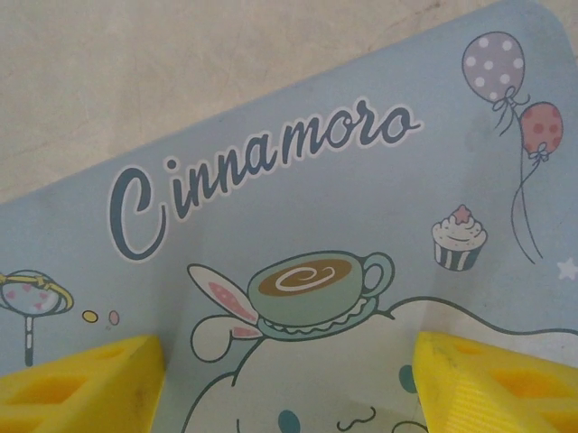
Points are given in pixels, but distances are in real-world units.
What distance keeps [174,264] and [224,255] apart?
15mm

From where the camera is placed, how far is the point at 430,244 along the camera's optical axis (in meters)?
0.100

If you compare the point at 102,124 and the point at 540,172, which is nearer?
the point at 540,172

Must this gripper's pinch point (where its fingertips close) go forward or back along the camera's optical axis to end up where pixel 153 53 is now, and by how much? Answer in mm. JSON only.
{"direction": "forward", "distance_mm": 67}

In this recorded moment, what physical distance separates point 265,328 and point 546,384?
6.4 centimetres

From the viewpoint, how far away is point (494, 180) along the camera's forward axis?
0.103 meters

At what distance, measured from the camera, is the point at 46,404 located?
60 mm

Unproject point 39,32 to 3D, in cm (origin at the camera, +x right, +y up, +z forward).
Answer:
(-11.1, 8.4, 15.9)

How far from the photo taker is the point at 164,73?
6.30 inches

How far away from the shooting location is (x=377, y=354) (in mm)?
98

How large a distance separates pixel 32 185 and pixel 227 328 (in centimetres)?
12.7

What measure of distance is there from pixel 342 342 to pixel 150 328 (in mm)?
55

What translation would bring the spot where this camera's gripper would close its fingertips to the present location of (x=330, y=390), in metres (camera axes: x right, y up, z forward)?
(0.012, -0.013, 0.005)

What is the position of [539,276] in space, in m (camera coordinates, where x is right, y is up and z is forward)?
(0.072, -0.017, 0.099)

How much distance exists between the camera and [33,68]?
0.524 ft

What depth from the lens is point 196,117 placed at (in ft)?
0.529

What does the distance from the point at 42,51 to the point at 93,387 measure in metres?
0.161

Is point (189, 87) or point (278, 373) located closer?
point (278, 373)

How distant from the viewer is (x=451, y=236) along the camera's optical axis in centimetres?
10.1

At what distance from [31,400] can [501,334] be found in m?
0.113

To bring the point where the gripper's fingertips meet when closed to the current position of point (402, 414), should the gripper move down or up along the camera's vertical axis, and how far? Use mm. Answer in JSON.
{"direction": "down", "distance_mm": 20}

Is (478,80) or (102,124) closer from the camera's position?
(478,80)

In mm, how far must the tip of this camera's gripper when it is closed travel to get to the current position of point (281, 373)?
11

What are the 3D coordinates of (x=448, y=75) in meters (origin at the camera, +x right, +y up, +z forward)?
(0.050, 0.043, 0.106)

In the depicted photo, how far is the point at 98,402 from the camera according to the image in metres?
0.063
